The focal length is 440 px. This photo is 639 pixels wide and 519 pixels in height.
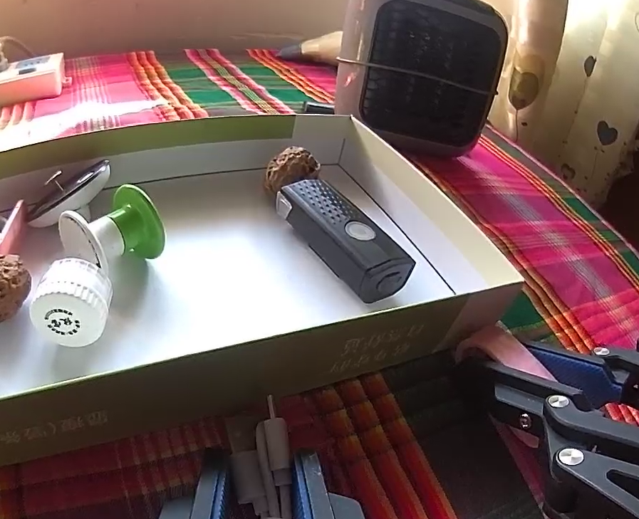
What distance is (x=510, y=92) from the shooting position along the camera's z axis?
0.480 m

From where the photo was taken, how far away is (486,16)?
10.24 inches

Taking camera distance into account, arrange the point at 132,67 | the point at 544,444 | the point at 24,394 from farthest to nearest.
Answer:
the point at 132,67, the point at 544,444, the point at 24,394

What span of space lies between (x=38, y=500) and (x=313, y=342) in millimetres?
94

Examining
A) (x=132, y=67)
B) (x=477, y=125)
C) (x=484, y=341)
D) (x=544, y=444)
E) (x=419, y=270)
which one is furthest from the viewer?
(x=132, y=67)

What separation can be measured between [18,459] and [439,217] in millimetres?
198

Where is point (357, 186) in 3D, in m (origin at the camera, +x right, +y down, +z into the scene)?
(0.023, -0.044, 0.258)

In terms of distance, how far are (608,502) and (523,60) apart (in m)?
0.508

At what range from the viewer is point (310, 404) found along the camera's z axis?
0.141 m

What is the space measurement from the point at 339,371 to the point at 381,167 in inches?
5.27

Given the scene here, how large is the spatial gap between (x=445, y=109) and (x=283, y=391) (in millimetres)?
246

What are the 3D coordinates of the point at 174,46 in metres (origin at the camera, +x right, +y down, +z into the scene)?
(-0.176, -0.291, 0.511)

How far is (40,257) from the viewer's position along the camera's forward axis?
163mm

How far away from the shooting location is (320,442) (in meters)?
0.131

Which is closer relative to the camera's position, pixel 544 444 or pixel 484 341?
pixel 544 444

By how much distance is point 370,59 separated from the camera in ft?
0.902

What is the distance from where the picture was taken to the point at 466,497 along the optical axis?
12.6cm

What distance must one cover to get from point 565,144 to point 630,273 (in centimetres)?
62.7

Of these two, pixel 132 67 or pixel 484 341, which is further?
pixel 132 67

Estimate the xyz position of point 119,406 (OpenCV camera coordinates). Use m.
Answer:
(-0.052, 0.037, 0.101)

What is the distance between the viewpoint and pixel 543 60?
0.440 metres

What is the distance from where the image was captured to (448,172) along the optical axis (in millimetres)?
319

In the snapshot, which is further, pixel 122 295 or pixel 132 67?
pixel 132 67
